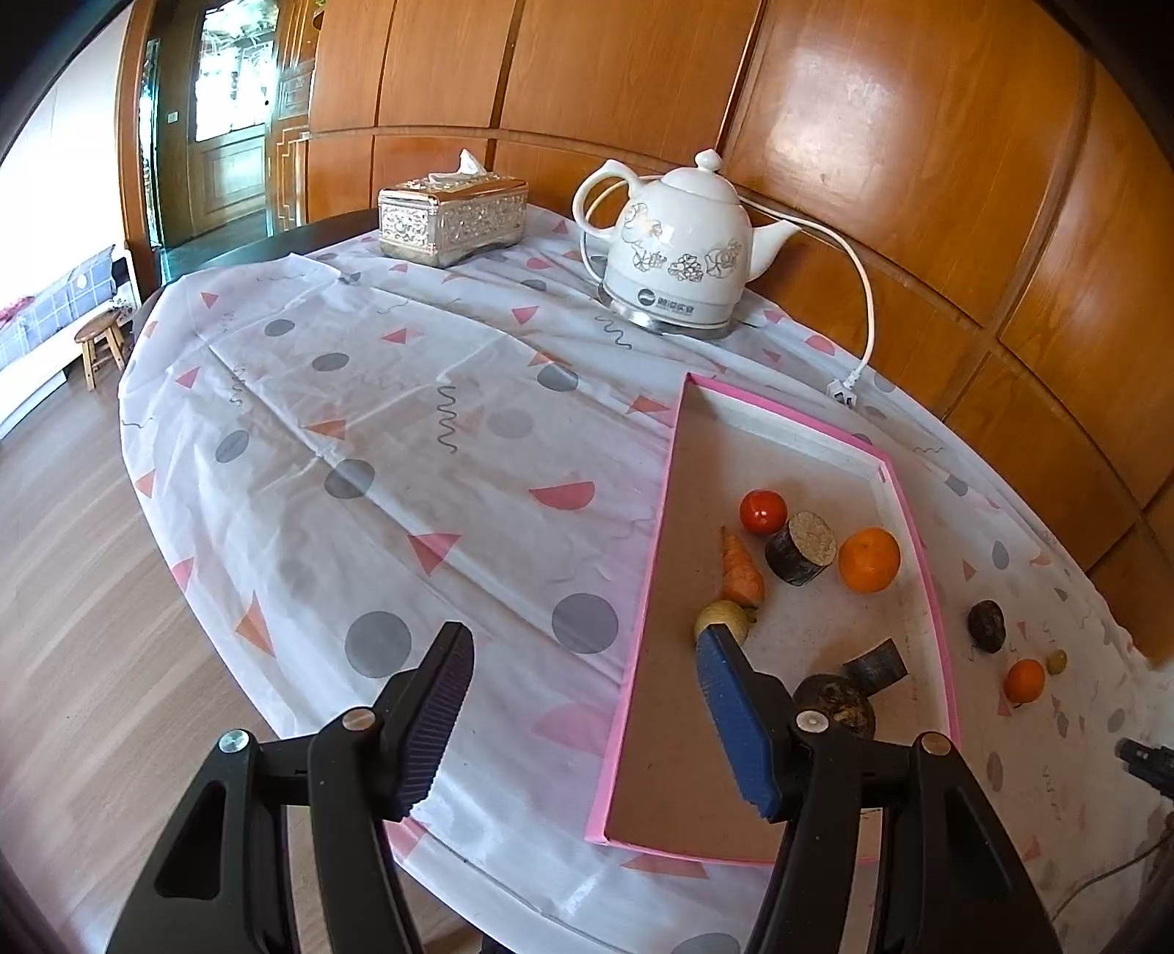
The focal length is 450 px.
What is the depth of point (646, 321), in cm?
42.1
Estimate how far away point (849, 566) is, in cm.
23.1
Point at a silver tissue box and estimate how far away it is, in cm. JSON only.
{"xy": [453, 213], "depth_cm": 41.1}
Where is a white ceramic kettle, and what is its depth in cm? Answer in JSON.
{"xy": [679, 246], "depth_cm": 35.5}
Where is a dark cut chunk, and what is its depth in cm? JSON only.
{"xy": [802, 547], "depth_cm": 21.9}
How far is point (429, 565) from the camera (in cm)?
20.2
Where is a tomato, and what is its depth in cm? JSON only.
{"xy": [761, 512], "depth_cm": 23.8}
